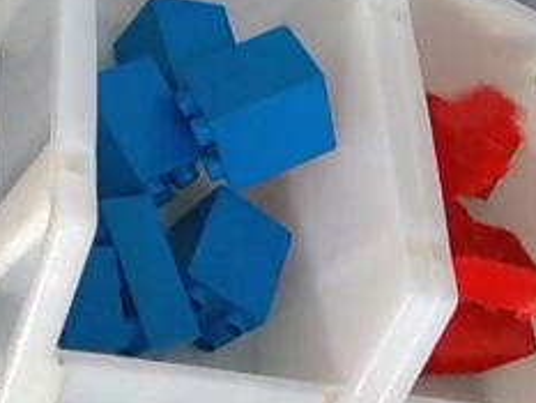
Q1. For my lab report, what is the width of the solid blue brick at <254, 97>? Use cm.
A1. approximately 4 cm

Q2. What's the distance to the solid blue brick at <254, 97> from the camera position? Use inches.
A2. approximately 11 in

